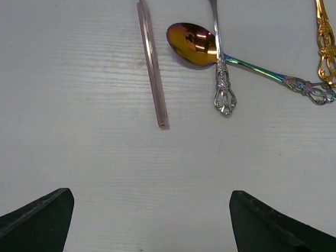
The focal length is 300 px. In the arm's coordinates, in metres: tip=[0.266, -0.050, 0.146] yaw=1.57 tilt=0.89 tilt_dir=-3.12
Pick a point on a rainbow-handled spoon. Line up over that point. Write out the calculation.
Rainbow-handled spoon: pixel (195, 42)
Spot straight below the gripper: (159, 181)
Error right in the image: about 0.031 m
Error up in the image: about 0.123 m
Image right, in the arm's axes = (cos(yaw), sin(yaw)) = (cos(1.57), sin(1.57)) = (0.001, 1.000)
Image up, in the arm's axes = (-sin(yaw), cos(yaw)) = (-1.000, 0.001)
Move = error right * image right + error up * image up = 0.031 * (0.001, 1.000) + 0.123 * (-1.000, 0.001) = (-0.123, 0.031) m
Target = tip + move = (0.266, -0.050) + (-0.123, 0.031) = (0.143, -0.019) m
Length of the move = sqrt((-0.123)^2 + 0.031^2) = 0.127 m
Lined up before the move (within 0.02 m)? 0.127 >= 0.02, so no
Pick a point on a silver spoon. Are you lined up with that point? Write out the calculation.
Silver spoon: pixel (214, 20)
Spot straight below the gripper: (159, 181)
Error right in the image: about 0.050 m
Error up in the image: about 0.149 m
Image right, in the arm's axes = (cos(yaw), sin(yaw)) = (cos(1.57), sin(1.57)) = (0.001, 1.000)
Image up, in the arm's axes = (-sin(yaw), cos(yaw)) = (-1.000, 0.001)
Move = error right * image right + error up * image up = 0.050 * (0.001, 1.000) + 0.149 * (-1.000, 0.001) = (-0.149, 0.050) m
Target = tip + move = (0.266, -0.050) + (-0.149, 0.050) = (0.117, 0.000) m
Length of the move = sqrt((-0.149)^2 + 0.050^2) = 0.157 m
Lined up (within 0.02 m)? 0.157 >= 0.02, so no
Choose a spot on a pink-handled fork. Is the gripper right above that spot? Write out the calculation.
Pink-handled fork: pixel (151, 66)
Spot straight below the gripper: (159, 181)
Error right in the image: about -0.008 m
Error up in the image: about 0.107 m
Image right, in the arm's axes = (cos(yaw), sin(yaw)) = (cos(1.57), sin(1.57)) = (0.001, 1.000)
Image up, in the arm's axes = (-sin(yaw), cos(yaw)) = (-1.000, 0.001)
Move = error right * image right + error up * image up = -0.008 * (0.001, 1.000) + 0.107 * (-1.000, 0.001) = (-0.107, -0.008) m
Target = tip + move = (0.266, -0.050) + (-0.107, -0.008) = (0.159, -0.058) m
Length of the move = sqrt((-0.107)^2 + (-0.008)^2) = 0.107 m
Lined up (within 0.02 m)? 0.107 >= 0.02, so no
